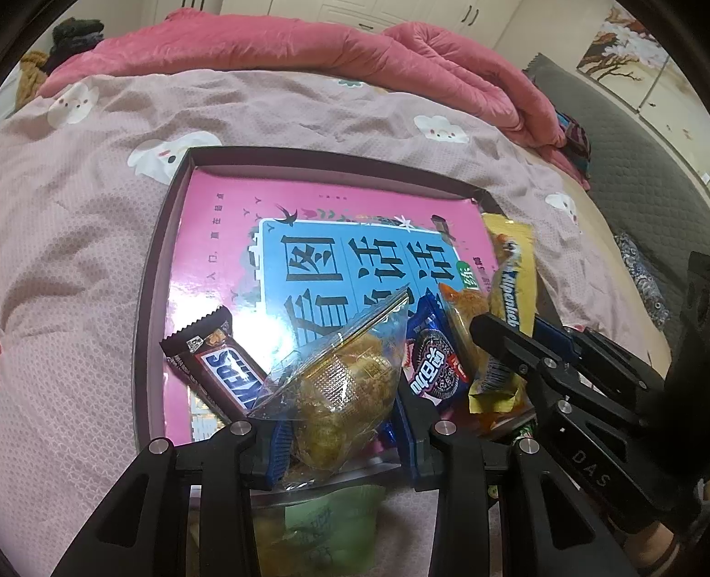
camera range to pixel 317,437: 7.8 cm
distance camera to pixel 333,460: 8.3 cm
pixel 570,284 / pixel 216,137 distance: 45.8 cm
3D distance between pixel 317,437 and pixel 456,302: 11.1 cm
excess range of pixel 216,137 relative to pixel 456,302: 6.5 cm
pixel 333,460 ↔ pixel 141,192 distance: 20.3 cm
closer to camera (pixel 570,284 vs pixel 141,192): pixel 141,192
